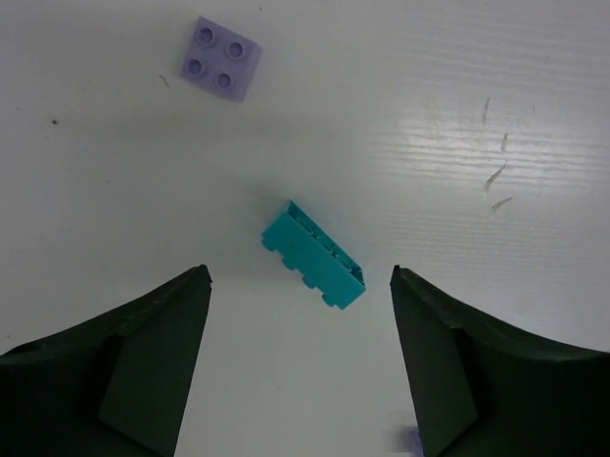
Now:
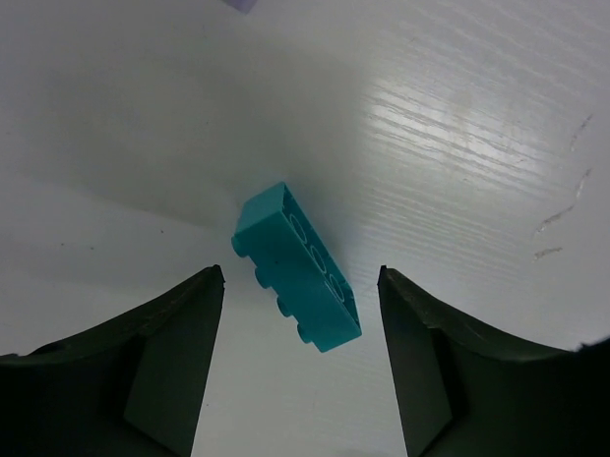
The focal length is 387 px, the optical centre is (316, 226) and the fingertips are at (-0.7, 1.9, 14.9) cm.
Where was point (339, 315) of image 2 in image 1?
[348, 279]
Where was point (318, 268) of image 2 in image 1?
[326, 250]
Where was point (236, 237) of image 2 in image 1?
[263, 235]
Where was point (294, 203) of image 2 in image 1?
[300, 211]
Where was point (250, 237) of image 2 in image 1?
[271, 235]
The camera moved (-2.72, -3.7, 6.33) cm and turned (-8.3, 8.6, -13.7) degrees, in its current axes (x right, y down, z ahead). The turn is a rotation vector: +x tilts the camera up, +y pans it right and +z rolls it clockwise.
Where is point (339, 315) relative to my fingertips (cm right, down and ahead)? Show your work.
Same point in image 1: (348, 279)
Lens distortion: small
Without the rotation = (348, 279) rotated by (8.3, -8.6, 13.7) degrees = (284, 222)
Shift in y = 222 - 315 = -93 px
Pixels from centre = 222 - 226 = -4 px
Depth = (focal length * move down - pixels from centre * move ahead) / shift = (387 * (-3.7) - (-4) * 6.33) / (-93) = (-1431.9 - (-25.32)) / (-93) = -1406.58 / (-93) = 15.1 cm
Right of the camera = (x - centre x) * depth / focal length = (339 - 316) * 15.1 / 387 = 0.9 cm
Down from the camera = (y - centre y) * depth / focal length = (315 - 226) * 15.1 / 387 = 3.5 cm
Offset = (right, down, depth) - fingertips = (0.9, 3.5, 15.1) - (-0.7, 1.9, 14.9) = (1.6, 1.6, 0.2) cm
Would closing now pinch that exact spot? maybe
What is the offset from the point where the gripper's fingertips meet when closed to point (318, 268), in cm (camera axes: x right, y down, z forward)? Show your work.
Same point in image 1: (326, 250)
Lens distortion: small
Without the rotation = (326, 250) rotated by (8.3, -8.6, 13.7) degrees = (269, 189)
Shift in y = 189 - 268 = -79 px
Pixels from centre = 189 - 226 = -37 px
Depth = (focal length * move down - pixels from centre * move ahead) / shift = (387 * (-3.7) - (-37) * 6.33) / (-79) = (-1431.9 - (-234.21)) / (-79) = -1197.69 / (-79) = 15.2 cm
Right of the camera = (x - centre x) * depth / focal length = (318 - 316) * 15.2 / 387 = 0.1 cm
Down from the camera = (y - centre y) * depth / focal length = (268 - 226) * 15.2 / 387 = 1.6 cm
Offset = (right, down, depth) - fingertips = (0.1, 1.6, 15.2) - (-0.7, 1.9, 14.9) = (0.8, -0.3, 0.3) cm
Would closing now pinch that exact spot? yes
